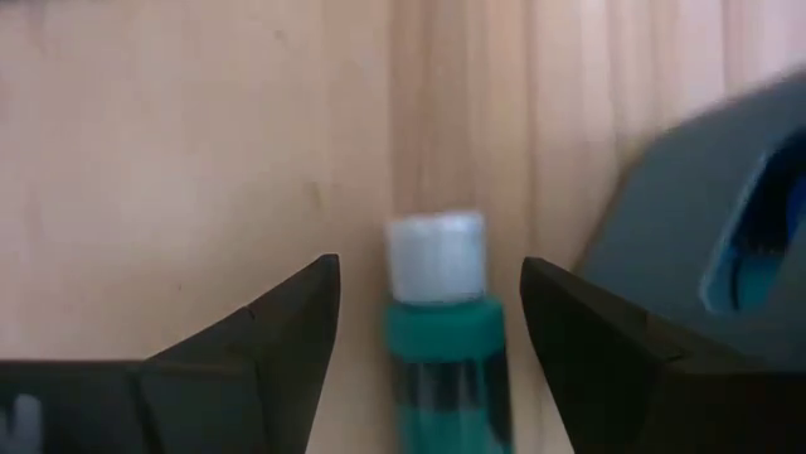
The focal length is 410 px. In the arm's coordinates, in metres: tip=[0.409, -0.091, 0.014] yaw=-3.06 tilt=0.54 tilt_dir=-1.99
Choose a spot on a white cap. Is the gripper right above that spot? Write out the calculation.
White cap: at (435, 241)
Spot straight below the gripper: (439, 298)
Gap right in the picture: about -0.004 m
Gap up in the picture: about 0.014 m
Picture right, in the arm's axes = (cos(yaw), sin(yaw)) = (cos(-3.06), sin(-3.06)) = (-0.997, -0.082)
Picture up, in the arm's axes = (-sin(yaw), cos(yaw)) = (0.082, -0.997)
Move = gap right * picture right + gap up * picture up = -0.004 * (-0.997, -0.082) + 0.014 * (0.082, -0.997) = (0.005, -0.014) m
Goal = tip + move = (0.409, -0.091) + (0.005, -0.014) = (0.414, -0.105) m
Length of the move = sqrt(0.005^2 + (-0.014)^2) = 0.015 m
Lined up (within 0.02 m)? 0.015 < 0.02, so yes
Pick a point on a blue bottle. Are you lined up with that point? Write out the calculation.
Blue bottle: at (446, 341)
Spot straight below the gripper: (439, 298)
Gap right in the picture: about -0.002 m
Gap up in the picture: about -0.010 m
Picture right, in the arm's axes = (cos(yaw), sin(yaw)) = (cos(-3.06), sin(-3.06)) = (-0.997, -0.082)
Picture up, in the arm's axes = (-sin(yaw), cos(yaw)) = (0.082, -0.997)
Move = gap right * picture right + gap up * picture up = -0.002 * (-0.997, -0.082) + (-0.010) * (0.082, -0.997) = (0.001, 0.010) m
Goal = tip + move = (0.409, -0.091) + (0.001, 0.010) = (0.410, -0.081) m
Length of the move = sqrt(0.001^2 + 0.010^2) = 0.010 m
Lined up (within 0.02 m)? 0.010 < 0.02, so yes
